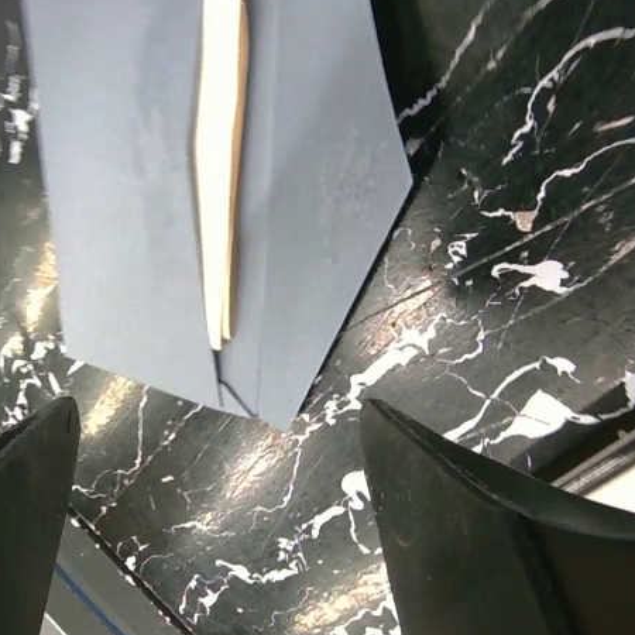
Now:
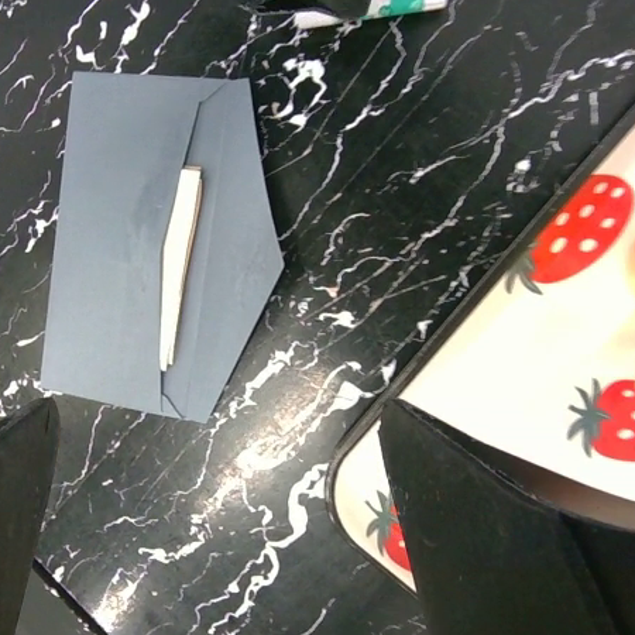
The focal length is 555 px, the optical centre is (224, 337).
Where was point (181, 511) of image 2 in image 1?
[264, 530]
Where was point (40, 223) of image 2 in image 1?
[19, 116]
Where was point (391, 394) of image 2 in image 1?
out of view
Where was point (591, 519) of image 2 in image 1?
on the gripper
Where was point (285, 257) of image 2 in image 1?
[419, 154]
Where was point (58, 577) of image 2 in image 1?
[131, 566]
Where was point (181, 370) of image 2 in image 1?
[244, 349]
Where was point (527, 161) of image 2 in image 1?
out of view
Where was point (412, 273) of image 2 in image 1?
out of view
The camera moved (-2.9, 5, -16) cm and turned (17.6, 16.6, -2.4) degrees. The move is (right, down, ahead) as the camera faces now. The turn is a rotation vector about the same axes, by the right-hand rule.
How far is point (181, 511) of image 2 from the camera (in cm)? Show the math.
Same point in image 1: (264, 530)
Lens distortion: small
With the camera's turn undone = (264, 530) rotated by (-17.6, -16.6, 2.4) degrees = (78, 760)
Parallax in y = 760 - 511 = 249 px
Pixels from centre = 760 - 337 = 423 px
Depth = (focal length * move down - pixels from centre * move ahead) / parallax = (555 * 5 - 423 * (-16)) / 249 = (2775 - (-6768)) / 249 = 9543 / 249 = 38.3 cm
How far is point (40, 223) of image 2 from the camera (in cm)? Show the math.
Same point in image 1: (19, 116)
Lens distortion: small
With the camera's turn undone = (19, 116) rotated by (-17.6, -16.6, 2.4) degrees = (-159, 266)
Parallax in x = -159 - 40 = -199 px
Pixels from centre = -159 - 224 = -383 px
Depth = (focal length * move right - pixels from centre * move ahead) / parallax = (555 * (-2.9) - (-383) * (-16)) / (-199) = (-1609.5 - 6128) / (-199) = -7737.5 / (-199) = 38.9 cm
